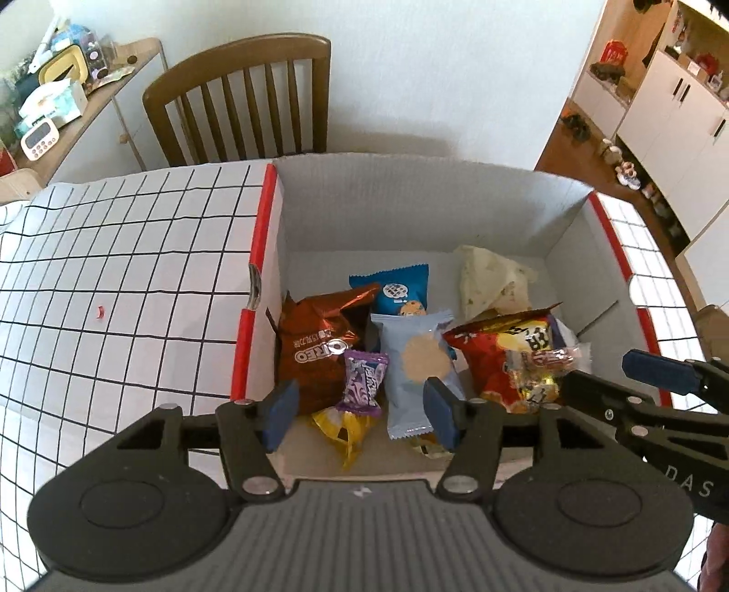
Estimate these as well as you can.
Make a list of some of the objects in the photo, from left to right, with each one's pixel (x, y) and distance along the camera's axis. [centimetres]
1. brown wooden chair: [203, 68], 55.7 cm
2. red snack bag: [315, 332], 22.5 cm
3. white cardboard box: [331, 218], 28.0 cm
4. yellow snack wrapper: [348, 430], 20.3 cm
5. purple candy wrapper: [366, 371], 21.3 cm
6. blue cookie packet: [403, 291], 26.1 cm
7. light blue snack packet: [417, 350], 22.2 cm
8. yellow snack wrapper: [427, 445], 22.5 cm
9. red snack bag: [484, 344], 22.1 cm
10. beige snack packet: [489, 279], 27.6 cm
11. clear plastic candy wrapper: [533, 375], 20.9 cm

